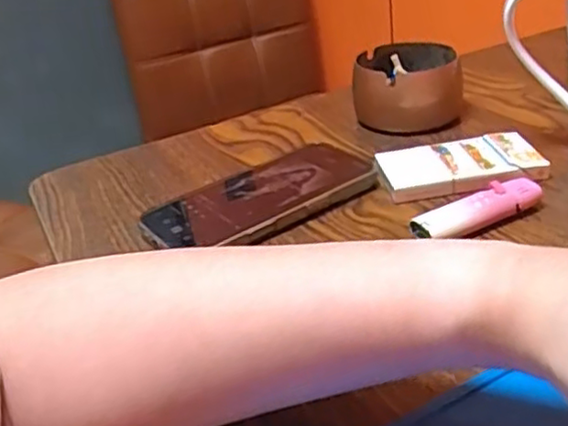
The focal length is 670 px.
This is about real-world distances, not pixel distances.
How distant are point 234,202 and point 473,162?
16.1 cm

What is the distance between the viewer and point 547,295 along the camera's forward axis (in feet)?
0.635

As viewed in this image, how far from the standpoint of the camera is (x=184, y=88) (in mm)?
1485

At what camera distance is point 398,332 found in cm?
21.9

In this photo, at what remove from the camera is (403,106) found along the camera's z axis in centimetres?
52.6

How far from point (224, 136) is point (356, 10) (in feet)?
3.669

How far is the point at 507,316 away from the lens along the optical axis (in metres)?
0.200

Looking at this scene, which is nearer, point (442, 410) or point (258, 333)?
point (258, 333)

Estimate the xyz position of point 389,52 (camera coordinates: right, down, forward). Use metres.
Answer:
(0.090, -0.136, 0.559)

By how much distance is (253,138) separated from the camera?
0.553 metres

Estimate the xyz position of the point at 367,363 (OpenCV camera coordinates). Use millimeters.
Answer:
(29, 52, 235)

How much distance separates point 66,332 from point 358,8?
56.75 inches

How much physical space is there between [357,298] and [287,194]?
21.9 cm

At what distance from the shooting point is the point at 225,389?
249 mm

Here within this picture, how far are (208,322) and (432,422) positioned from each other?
100 mm

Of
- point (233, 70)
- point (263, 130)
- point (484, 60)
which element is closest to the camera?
point (263, 130)

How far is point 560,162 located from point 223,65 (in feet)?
3.553

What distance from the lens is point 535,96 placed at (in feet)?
1.841

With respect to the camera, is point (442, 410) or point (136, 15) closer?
point (442, 410)

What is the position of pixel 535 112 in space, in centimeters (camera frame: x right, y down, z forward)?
(20.8, -8.3, 54.0)

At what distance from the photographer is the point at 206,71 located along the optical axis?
1.446m

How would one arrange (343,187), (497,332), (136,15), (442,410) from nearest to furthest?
(497,332) → (442,410) → (343,187) → (136,15)
